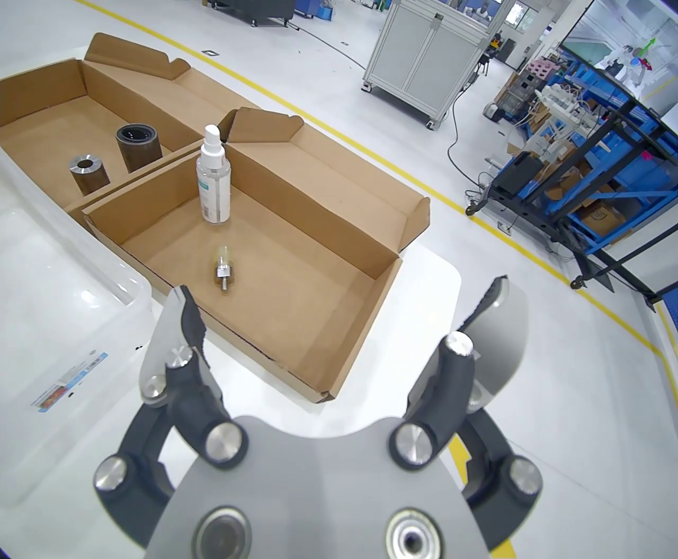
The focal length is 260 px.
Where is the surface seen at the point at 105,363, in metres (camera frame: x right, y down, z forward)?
(-0.203, 0.087, 0.223)

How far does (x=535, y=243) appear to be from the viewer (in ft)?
6.198

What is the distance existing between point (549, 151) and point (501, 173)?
0.422 m

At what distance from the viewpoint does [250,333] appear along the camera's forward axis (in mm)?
312

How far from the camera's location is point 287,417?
274mm

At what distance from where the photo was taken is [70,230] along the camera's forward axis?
0.244 metres

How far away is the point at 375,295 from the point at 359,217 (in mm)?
130

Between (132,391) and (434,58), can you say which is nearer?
(132,391)

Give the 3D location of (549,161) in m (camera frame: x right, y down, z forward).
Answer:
(1.692, -0.816, 1.778)

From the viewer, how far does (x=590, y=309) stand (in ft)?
5.433

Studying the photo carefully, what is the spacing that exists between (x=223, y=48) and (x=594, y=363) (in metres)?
3.754

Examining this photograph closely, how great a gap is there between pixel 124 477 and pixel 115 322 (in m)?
0.179

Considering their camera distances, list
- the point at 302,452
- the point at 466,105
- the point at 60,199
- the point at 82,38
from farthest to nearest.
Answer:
the point at 466,105 > the point at 82,38 > the point at 60,199 > the point at 302,452

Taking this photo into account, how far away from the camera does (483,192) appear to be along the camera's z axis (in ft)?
6.024

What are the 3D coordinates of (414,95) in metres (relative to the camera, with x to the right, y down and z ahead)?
(0.909, -1.808, 2.534)

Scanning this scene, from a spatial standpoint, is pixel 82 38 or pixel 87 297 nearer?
pixel 87 297

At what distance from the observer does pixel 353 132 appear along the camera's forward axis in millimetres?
2022

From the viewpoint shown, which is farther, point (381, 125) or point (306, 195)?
point (381, 125)

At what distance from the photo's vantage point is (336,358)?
12.68 inches

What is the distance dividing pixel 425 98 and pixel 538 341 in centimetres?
246.9

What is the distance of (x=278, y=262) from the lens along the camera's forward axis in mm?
379

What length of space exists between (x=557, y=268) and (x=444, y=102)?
1.877 m

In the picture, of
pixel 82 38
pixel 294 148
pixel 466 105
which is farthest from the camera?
pixel 466 105
